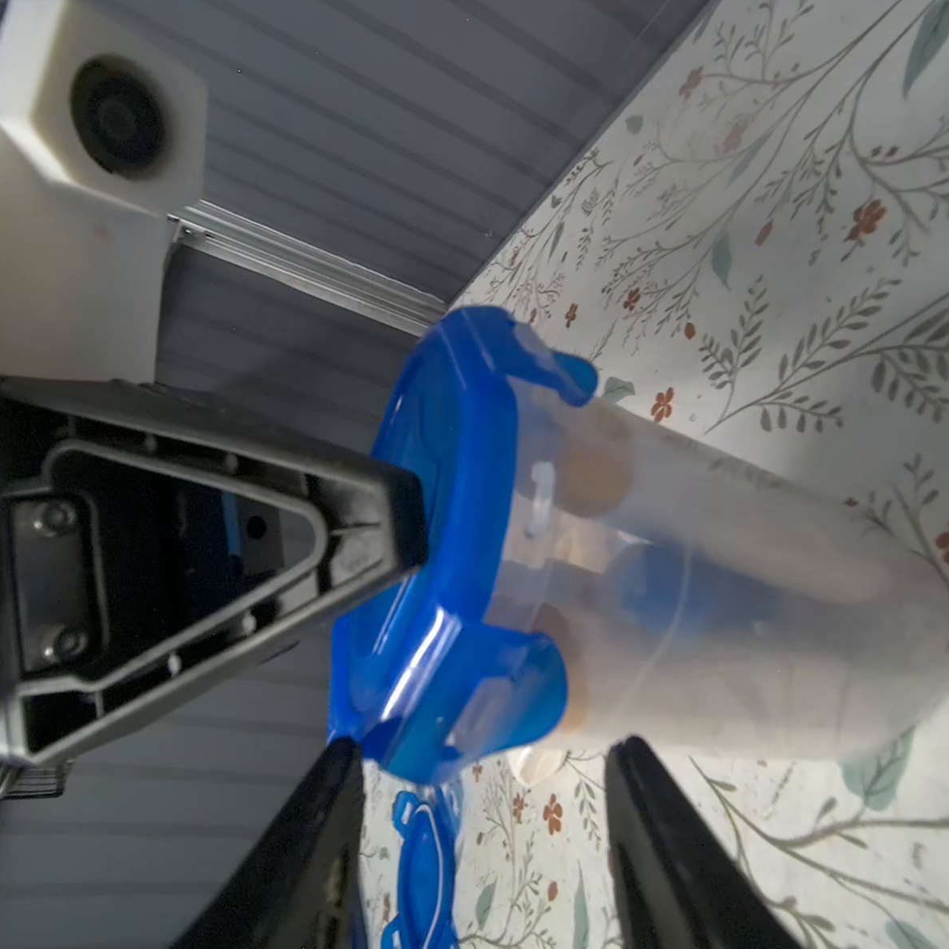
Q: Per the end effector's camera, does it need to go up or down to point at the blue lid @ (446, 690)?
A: up
